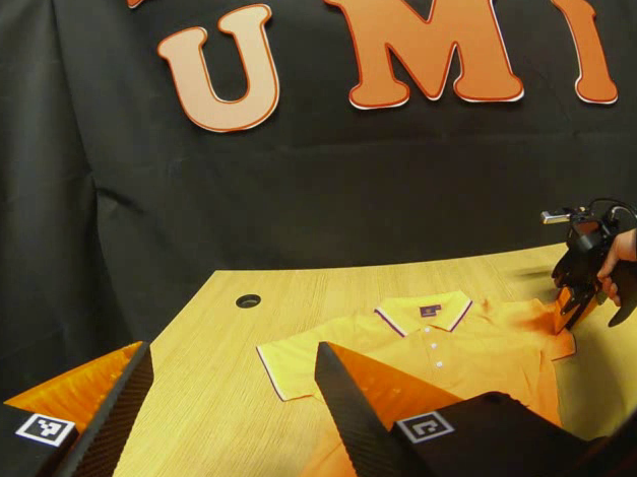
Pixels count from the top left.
[request] How far away from the viewer does the spot at pixel (87, 59) sit?
[reply] 58.1 cm.
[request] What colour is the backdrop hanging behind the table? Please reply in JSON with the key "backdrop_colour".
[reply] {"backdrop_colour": "black"}
[request] How far into the scene is the table seen at (210, 447), counting from the camera?
[reply] 32.8 cm.
[request] I'd like the distance from the camera to the spot at pixel (413, 398).
[reply] 10.6 cm.
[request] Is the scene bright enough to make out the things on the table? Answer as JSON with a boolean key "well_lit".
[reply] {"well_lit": true}
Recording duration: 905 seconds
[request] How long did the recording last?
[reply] The recording lasted 905 seconds.
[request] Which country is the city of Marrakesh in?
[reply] Marrakesh is in Morocco.
[request] Does the spot at pixel (139, 197) sit beyond the 36 cm mark from the camera?
[reply] Yes.
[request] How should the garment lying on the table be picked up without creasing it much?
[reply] Lift gently by both shoulders.
